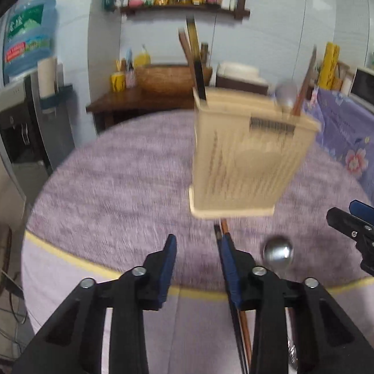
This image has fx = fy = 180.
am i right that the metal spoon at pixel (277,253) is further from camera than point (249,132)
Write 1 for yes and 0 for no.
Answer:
1
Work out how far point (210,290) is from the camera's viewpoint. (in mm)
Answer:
roughly 168 mm
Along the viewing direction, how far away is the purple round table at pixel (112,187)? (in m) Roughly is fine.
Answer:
roughly 0.28 m
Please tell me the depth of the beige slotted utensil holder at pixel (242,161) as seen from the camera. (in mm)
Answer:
roughly 178 mm
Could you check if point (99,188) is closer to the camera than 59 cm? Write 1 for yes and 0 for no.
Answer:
1
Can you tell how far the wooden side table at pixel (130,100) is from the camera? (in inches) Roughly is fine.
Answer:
roughly 27 in
